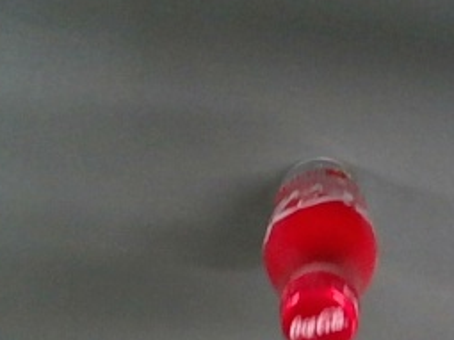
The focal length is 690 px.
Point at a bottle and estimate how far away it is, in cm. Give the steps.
Location: (321, 246)
Opposite edges: (264, 256), (376, 256)
Span in pixels = 376 − 264 = 112 px
Real span ≈ 4.8 cm
Depth = focal length × real span / span in pixels = 690 × 4.8 / 112 = 29.6 cm
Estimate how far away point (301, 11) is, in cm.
37.9
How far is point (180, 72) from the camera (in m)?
0.388
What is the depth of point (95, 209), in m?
0.411
